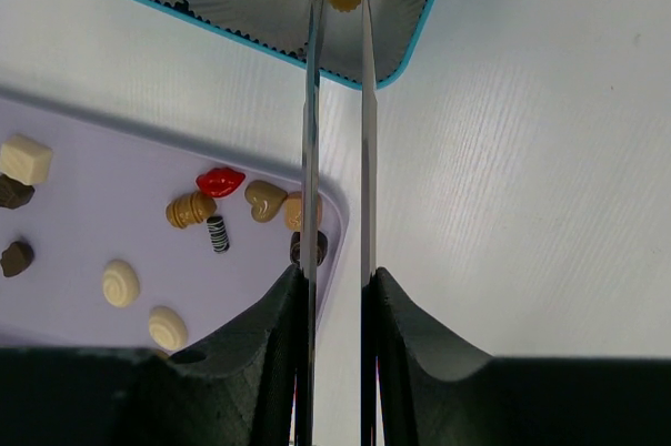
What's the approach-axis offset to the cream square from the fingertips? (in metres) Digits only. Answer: 0.134
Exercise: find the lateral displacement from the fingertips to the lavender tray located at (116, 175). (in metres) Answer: 0.159 left
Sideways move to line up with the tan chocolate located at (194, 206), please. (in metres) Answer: 0.100 left
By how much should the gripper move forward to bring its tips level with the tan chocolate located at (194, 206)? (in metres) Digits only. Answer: 0.115
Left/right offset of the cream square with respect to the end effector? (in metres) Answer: 0.213 left
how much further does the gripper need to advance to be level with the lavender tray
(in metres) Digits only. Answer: 0.137
